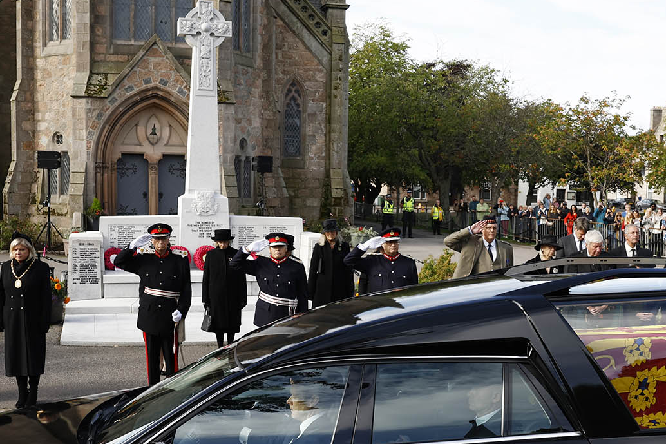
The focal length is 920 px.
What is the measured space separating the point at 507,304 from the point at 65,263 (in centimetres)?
2106

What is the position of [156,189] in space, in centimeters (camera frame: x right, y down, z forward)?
(-570, -102, 3022)

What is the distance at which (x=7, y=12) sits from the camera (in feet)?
103

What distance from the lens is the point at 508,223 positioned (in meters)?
39.3

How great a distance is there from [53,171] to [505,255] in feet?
67.8

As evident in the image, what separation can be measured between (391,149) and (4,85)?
23.7 metres

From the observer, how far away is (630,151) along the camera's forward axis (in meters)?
38.6

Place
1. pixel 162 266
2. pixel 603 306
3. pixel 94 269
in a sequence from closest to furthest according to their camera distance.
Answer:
pixel 603 306, pixel 162 266, pixel 94 269

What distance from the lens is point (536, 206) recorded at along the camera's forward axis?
40.8 meters

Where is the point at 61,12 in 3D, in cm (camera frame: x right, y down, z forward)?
(-862, -662, 3020)

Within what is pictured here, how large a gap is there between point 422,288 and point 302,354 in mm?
1256

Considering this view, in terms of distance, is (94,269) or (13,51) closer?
(94,269)

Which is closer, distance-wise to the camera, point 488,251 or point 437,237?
point 488,251

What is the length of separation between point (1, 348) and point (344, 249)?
4979 millimetres

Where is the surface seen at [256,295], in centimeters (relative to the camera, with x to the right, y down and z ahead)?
(-150, 146, 1811)

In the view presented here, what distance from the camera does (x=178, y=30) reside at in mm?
18619

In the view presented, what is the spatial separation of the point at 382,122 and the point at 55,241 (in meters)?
24.4

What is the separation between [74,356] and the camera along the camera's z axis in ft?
40.7

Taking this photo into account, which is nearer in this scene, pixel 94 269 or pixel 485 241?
pixel 485 241

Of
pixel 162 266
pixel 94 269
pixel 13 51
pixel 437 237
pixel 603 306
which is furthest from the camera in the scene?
pixel 437 237

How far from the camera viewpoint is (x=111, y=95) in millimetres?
28728

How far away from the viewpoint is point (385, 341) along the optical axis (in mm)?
4338

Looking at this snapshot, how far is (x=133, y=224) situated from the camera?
18093 millimetres
